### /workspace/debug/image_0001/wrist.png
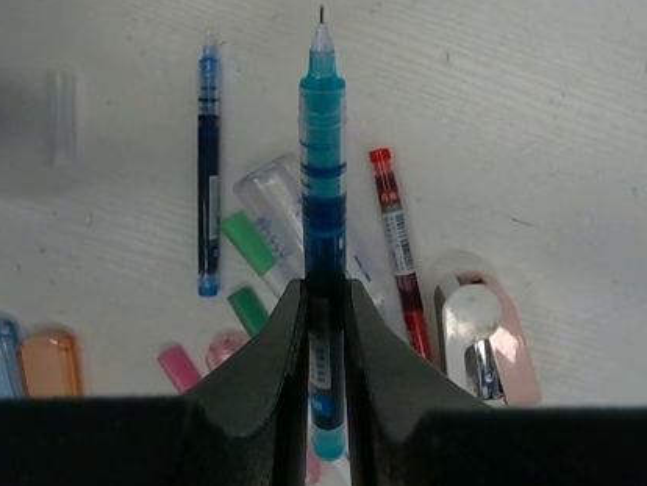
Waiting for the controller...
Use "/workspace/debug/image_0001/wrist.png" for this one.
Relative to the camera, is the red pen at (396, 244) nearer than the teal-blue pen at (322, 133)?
No.
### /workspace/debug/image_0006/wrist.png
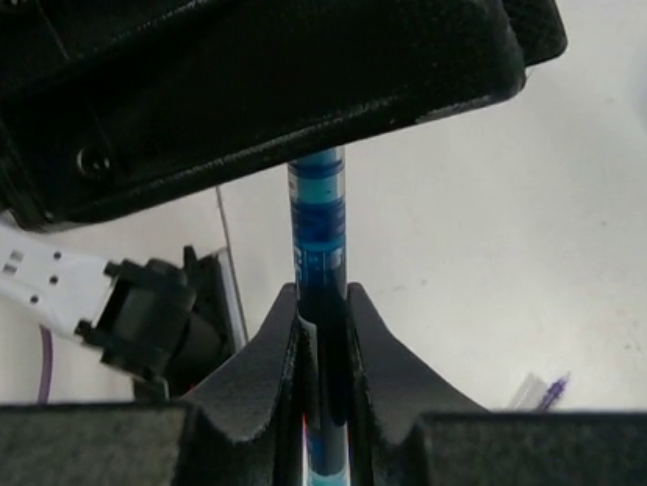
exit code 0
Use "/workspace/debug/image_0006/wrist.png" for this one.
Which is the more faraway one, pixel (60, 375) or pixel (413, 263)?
Pixel (60, 375) is more distant.
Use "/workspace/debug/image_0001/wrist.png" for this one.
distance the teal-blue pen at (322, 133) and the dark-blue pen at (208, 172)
Straight line: 17.0 cm.
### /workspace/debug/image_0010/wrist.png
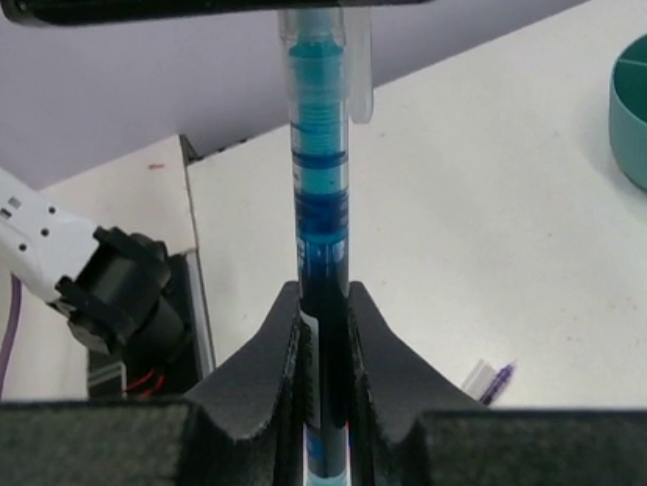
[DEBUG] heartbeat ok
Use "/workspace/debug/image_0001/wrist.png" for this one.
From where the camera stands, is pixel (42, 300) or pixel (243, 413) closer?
I'd say pixel (243, 413).
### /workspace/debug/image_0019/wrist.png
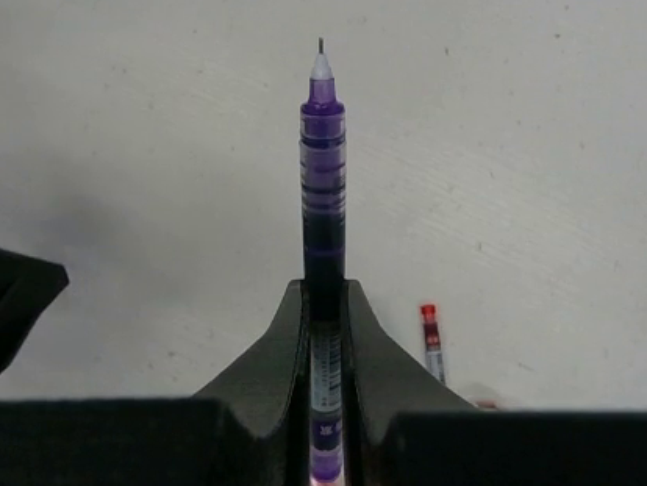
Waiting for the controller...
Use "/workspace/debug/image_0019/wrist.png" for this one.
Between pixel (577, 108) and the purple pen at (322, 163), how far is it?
roughly 32.6 cm
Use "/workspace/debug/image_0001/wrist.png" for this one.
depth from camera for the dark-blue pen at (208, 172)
About 28.3 cm.
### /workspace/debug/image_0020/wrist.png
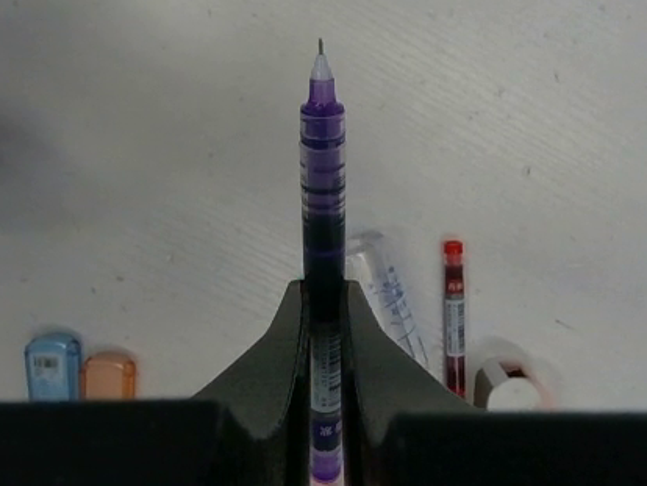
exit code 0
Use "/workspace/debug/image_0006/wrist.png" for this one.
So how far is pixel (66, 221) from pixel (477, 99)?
It comes to 7.2 cm.
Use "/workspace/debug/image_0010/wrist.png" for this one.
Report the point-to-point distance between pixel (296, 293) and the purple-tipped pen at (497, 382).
Around 39.0 cm.
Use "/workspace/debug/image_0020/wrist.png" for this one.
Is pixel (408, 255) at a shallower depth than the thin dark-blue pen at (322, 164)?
No.
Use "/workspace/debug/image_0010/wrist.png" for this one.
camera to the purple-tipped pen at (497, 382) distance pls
Depth: 48.2 cm.
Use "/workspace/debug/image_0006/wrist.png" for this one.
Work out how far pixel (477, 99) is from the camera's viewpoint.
Maybe 7.2 cm.
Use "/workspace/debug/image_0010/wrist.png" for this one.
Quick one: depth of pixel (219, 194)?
70.2 cm from the camera.
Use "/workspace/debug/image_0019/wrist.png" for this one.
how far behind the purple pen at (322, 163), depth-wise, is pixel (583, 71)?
27.0 cm behind.
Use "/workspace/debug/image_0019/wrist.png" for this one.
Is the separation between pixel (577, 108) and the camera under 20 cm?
No.
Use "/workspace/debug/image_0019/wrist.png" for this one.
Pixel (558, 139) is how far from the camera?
Depth: 39.6 cm.
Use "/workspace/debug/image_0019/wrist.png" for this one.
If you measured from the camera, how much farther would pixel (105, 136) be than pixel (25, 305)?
Close to 11.5 cm.
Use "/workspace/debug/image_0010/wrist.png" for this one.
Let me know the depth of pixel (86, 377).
That's 60.1 cm.
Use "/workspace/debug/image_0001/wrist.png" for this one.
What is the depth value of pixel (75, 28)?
It's 27.9 cm away.
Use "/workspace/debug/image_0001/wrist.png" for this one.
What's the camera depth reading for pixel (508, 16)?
Approximately 26.4 cm.
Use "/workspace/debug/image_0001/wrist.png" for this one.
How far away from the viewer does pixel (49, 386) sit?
It's roughly 30.5 cm from the lens.
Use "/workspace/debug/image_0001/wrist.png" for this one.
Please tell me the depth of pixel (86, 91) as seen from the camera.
Somewhere near 28.5 cm.
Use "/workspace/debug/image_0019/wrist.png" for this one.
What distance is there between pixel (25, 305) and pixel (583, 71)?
Roughly 35.8 cm.
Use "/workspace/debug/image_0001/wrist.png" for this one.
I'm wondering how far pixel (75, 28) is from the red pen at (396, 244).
I'd say 17.8 cm.
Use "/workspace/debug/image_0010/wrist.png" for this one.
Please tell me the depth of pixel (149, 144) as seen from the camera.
77.4 cm or so.
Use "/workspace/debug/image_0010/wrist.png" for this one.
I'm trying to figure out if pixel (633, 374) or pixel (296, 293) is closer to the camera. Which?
Pixel (296, 293) is closer.
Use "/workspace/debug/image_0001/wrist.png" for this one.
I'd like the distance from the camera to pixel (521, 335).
27.1 cm from the camera.
